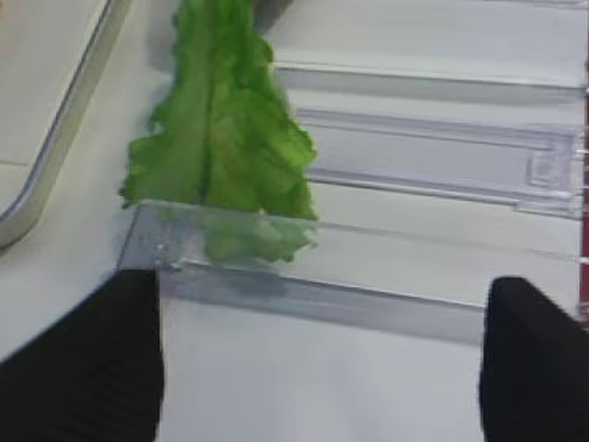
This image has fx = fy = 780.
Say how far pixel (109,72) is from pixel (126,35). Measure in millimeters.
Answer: 23
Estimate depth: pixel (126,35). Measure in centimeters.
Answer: 38
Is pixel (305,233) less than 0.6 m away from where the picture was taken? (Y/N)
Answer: Y
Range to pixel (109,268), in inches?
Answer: 13
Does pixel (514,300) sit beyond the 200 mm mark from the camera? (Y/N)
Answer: N
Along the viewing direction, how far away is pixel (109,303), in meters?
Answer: 0.11
